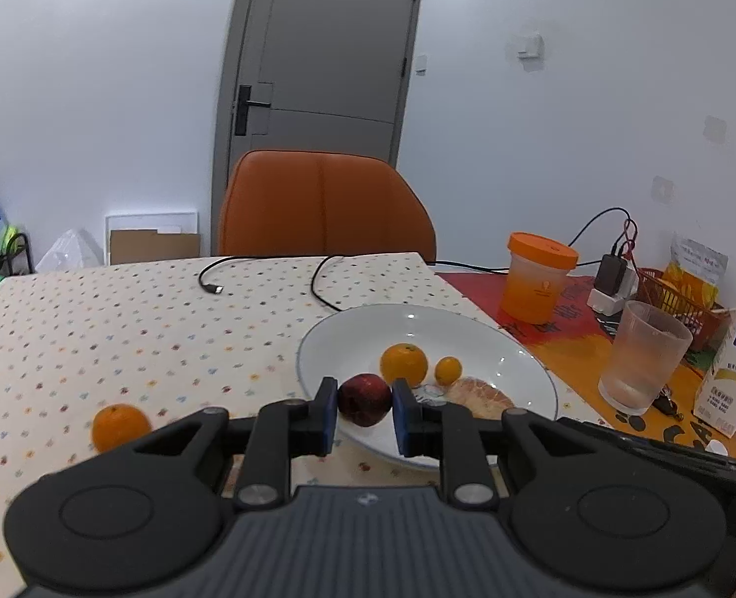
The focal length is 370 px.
the dotted cloth at x=123, y=325 depth:
320 mm
viewer distance to the plate at x=321, y=345:
297 mm
lens-to-dark red fruit at x=364, y=398 distance:
133 mm
point x=416, y=326 depth:
359 mm
point x=454, y=203/point x=551, y=344 farther from lens:
point x=454, y=203
point-to-point distance the dotted cloth at x=123, y=325–the plate at x=321, y=345:
216 mm
